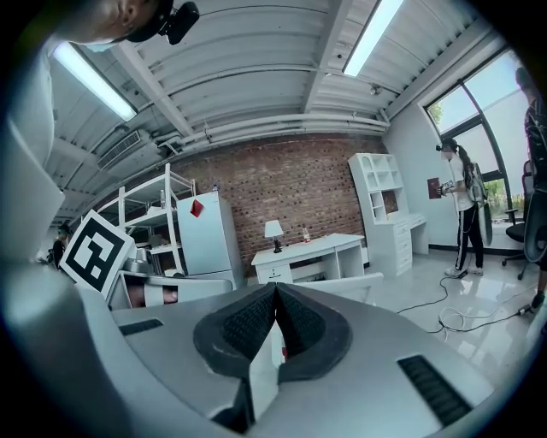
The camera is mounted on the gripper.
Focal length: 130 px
Find the distance between the point at (x=285, y=245) and the camera.
Options: 1.73 metres | 3.10 metres | 9.98 metres | 5.57 metres
1.73 metres

depth from camera for the point at (x=233, y=215)
Options: 1.88 metres | 3.71 metres | 1.34 metres | 2.64 metres
1.88 metres

Not the pixel distance, the real one: how far is the point at (x=285, y=245) from the point at (x=291, y=225)?
Options: 0.16 metres | 0.24 metres | 0.35 metres | 0.52 metres
0.35 metres

